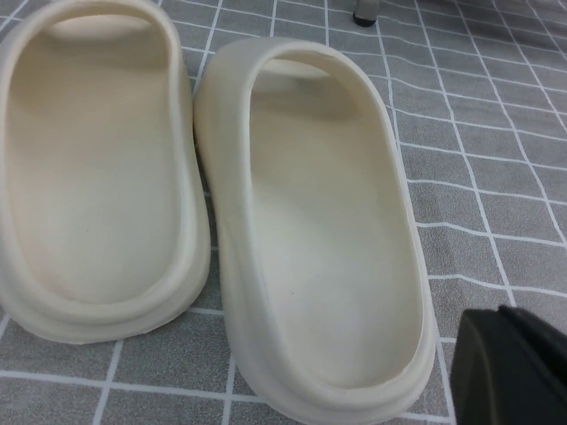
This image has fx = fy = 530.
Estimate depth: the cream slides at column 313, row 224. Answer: 27 cm.
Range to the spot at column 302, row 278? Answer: 24 cm.
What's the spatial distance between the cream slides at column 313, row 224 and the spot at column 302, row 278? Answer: 4 cm.
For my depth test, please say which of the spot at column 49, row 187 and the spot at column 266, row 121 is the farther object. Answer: The spot at column 266, row 121.
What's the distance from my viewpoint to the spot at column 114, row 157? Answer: 28 cm.
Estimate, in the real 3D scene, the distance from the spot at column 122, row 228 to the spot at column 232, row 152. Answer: 6 cm.
